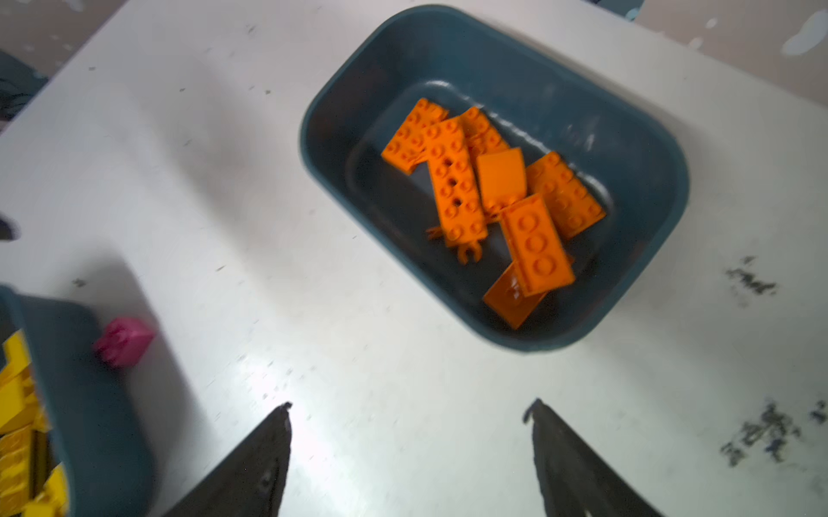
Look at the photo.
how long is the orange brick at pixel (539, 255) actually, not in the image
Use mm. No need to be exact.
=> 66 millimetres
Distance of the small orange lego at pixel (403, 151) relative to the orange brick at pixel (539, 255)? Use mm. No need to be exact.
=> 140 millimetres
